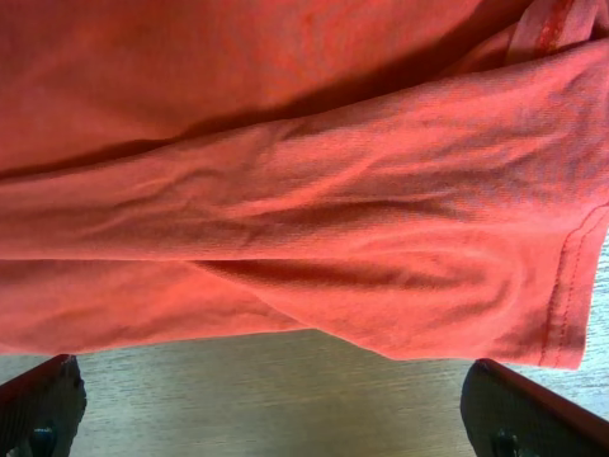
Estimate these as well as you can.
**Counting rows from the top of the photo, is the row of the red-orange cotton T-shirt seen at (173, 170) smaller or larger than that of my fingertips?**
smaller

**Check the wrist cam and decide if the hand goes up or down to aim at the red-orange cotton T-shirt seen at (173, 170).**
up

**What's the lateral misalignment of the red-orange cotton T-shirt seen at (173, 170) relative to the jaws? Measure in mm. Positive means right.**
-48

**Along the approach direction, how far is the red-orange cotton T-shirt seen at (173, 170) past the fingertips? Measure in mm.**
117

